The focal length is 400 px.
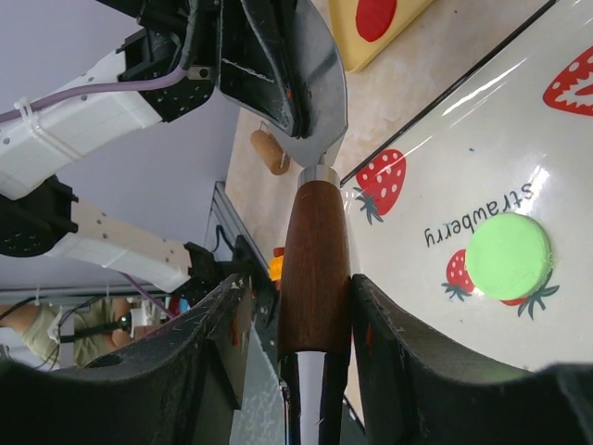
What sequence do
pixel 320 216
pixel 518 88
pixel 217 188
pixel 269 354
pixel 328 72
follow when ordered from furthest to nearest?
pixel 217 188
pixel 269 354
pixel 518 88
pixel 328 72
pixel 320 216

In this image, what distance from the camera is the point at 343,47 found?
0.482m

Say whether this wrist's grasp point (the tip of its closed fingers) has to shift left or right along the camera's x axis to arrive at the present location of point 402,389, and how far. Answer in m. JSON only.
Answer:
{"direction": "right", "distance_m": 0.018}

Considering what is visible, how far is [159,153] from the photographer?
33.93 inches

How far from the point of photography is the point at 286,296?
0.433 feet

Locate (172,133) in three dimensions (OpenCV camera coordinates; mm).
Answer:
(-258, -187, 848)

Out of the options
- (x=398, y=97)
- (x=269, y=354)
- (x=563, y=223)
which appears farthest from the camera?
(x=269, y=354)

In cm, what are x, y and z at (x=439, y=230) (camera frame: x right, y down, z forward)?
(12.5, 0.7, 34.6)

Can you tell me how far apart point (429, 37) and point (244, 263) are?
48.3cm

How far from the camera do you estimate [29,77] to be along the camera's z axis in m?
0.699

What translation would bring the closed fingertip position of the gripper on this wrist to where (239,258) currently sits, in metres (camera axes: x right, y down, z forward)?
(-0.107, 0.046, 0.611)

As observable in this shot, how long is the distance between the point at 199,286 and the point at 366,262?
1.012 ft

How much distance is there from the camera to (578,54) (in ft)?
0.810

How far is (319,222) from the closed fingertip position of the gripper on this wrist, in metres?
0.023

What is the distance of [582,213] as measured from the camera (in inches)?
9.56

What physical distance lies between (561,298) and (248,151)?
23.74 inches

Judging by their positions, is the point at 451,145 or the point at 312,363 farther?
the point at 451,145

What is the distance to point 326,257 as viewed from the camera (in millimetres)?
138

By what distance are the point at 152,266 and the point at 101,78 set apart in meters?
0.285

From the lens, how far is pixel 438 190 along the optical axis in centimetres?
34.8

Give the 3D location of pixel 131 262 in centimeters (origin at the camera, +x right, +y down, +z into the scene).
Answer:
(-22.4, 5.5, 55.1)

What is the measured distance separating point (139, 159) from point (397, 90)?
2.036 feet

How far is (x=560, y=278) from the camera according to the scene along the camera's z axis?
254 millimetres

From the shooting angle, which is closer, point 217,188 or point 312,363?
point 312,363

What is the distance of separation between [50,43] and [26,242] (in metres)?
0.427

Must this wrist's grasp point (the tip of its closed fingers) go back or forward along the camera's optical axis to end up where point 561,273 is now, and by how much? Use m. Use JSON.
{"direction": "forward", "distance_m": 0.104}

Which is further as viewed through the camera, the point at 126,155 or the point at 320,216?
the point at 126,155
